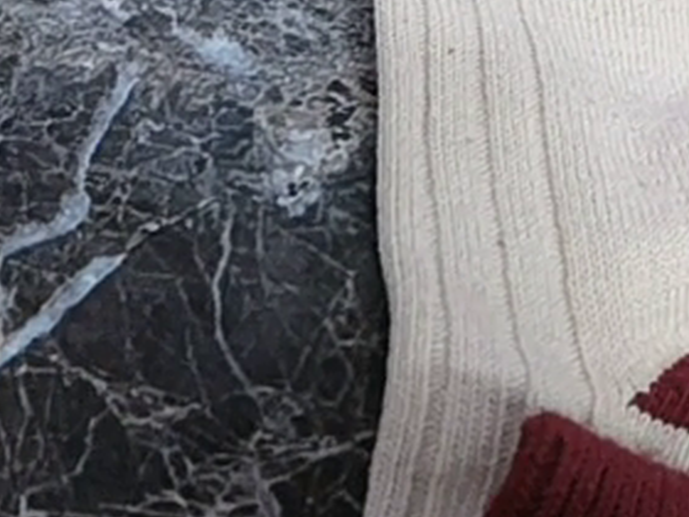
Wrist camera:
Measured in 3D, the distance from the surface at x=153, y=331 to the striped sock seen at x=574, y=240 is six centimetres.
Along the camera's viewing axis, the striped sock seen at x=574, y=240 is thirteen centimetres out.
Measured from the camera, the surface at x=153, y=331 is twelve centimetres away.
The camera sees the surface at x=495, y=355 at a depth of twelve centimetres.
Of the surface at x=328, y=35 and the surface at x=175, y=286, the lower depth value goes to the surface at x=175, y=286.
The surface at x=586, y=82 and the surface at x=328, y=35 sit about five centimetres from each other.
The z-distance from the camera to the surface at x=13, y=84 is thirteen centimetres.
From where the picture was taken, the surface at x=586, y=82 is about fourteen centimetres away.
